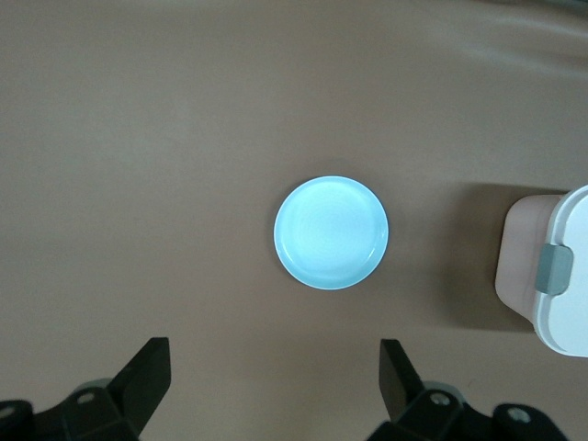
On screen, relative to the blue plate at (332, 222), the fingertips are lower.
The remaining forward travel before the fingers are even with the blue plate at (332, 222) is 42.9 centimetres.
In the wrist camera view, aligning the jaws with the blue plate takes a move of 6.8 centimetres to the right and 2.7 centimetres up.
